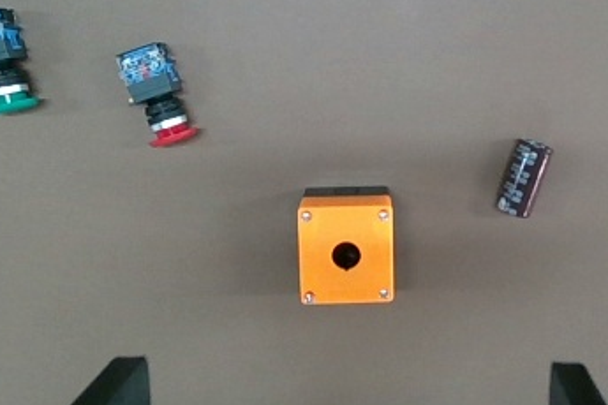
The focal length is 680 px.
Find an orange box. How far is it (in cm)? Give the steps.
Location: (344, 220)
Edge pixels: (300, 246), (392, 244)
Apparent size = sqrt((392 - 300)**2 + (246 - 244)**2) = 92 px
Physical size ~ 7.0 cm
Distance from the camera = focal length * physical size / apparent size = 680 * 7.0 / 92 = 51.7 cm
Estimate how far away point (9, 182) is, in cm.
56.1
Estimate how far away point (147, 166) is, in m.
0.57
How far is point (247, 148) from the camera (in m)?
0.57
